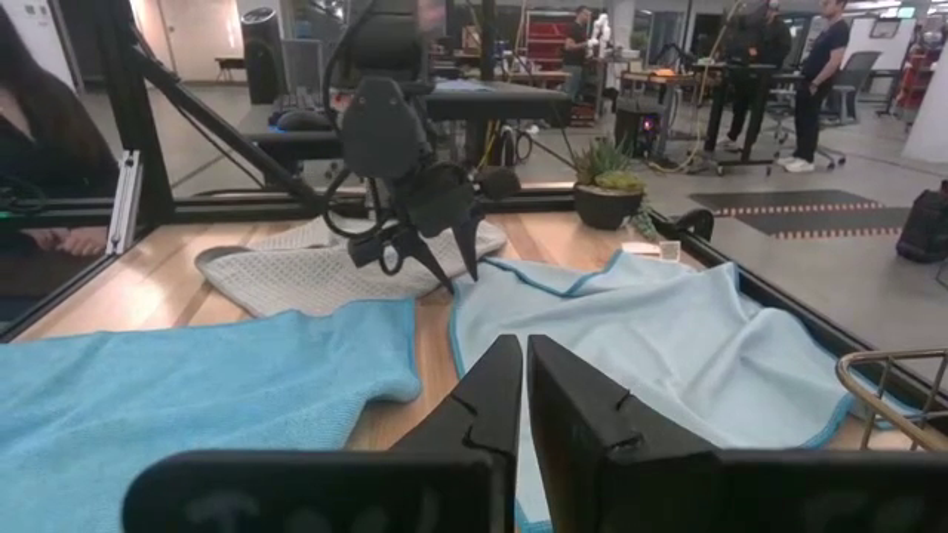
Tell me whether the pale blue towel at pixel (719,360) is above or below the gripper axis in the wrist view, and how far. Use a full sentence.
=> Seen from the wrist camera, the pale blue towel at pixel (719,360) sits off the gripper axis vertically, at 16.0 centimetres down.
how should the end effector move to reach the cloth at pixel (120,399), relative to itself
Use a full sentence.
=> In the end effector's own frame, reaching the cloth at pixel (120,399) takes a move of 27.4 centimetres to the left, 15.7 centimetres down and 19.9 centimetres forward.
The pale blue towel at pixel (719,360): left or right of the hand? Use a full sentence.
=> From the hand's current position, the pale blue towel at pixel (719,360) is to the right.
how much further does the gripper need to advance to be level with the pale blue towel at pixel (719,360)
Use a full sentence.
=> Moving straight along its axis, the tool tip reaches the level of the pale blue towel at pixel (719,360) after 26.0 centimetres.
